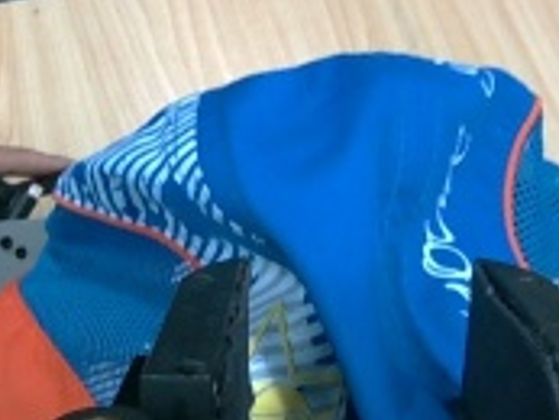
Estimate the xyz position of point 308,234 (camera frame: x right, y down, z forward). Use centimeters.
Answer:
(0.6, 0.5, 13.1)

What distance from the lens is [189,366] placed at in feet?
0.238

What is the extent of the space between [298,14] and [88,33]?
134 mm

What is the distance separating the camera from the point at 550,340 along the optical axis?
75mm

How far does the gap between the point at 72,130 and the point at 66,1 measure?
93 millimetres

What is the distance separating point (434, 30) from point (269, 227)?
37.6 centimetres

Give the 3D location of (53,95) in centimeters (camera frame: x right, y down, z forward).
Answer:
(-13.4, -6.8, 42.9)

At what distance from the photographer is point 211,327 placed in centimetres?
8.1

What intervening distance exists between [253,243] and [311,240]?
16mm

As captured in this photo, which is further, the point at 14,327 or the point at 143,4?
the point at 143,4

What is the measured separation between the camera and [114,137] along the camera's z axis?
0.421 metres

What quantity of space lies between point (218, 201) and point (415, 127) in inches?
1.86

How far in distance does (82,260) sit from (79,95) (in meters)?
0.273

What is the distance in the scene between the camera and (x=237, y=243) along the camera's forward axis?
0.491ft

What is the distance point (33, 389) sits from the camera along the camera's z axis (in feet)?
0.580

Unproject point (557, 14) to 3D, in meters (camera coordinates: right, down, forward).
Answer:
(0.191, -0.134, 0.489)

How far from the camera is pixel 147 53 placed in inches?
17.61

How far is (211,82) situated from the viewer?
441 mm

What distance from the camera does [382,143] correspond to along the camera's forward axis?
153 millimetres
